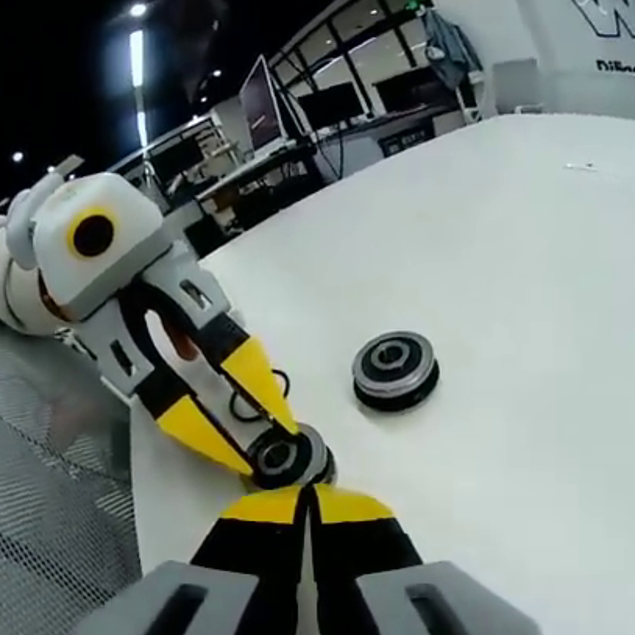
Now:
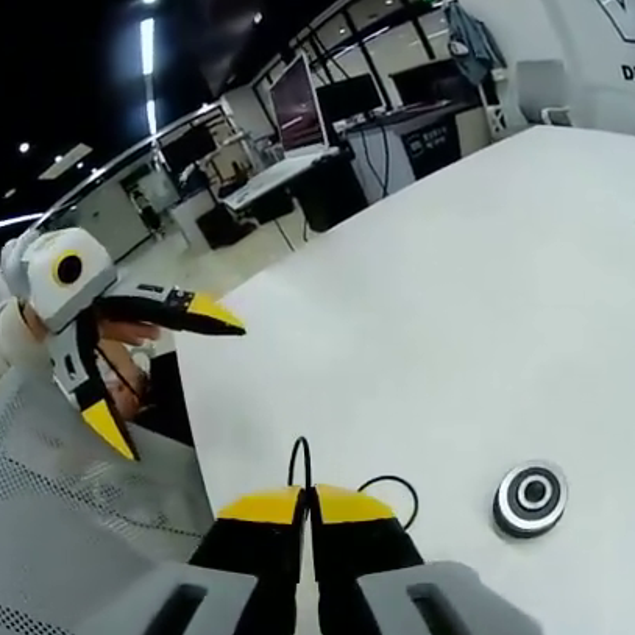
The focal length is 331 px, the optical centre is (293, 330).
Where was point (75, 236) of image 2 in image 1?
moved
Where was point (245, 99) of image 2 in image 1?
[233, 110]
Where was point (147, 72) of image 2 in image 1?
[137, 84]
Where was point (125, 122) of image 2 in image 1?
[117, 133]
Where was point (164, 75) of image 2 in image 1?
[153, 87]
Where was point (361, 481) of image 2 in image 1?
hidden
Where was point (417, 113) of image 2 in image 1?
[395, 117]
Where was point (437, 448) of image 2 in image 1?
[317, 341]
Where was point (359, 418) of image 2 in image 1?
[259, 330]
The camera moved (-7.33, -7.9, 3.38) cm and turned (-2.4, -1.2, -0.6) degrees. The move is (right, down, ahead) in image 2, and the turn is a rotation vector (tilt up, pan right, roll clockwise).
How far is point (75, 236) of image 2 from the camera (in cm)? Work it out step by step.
Same point in image 1: it moved, so can't triangulate
Depth ≈ 20.1 cm
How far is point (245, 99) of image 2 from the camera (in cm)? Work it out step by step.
Same point in image 1: (233, 110)
Lens distortion: too large to triangulate
Depth ≈ 454.9 cm
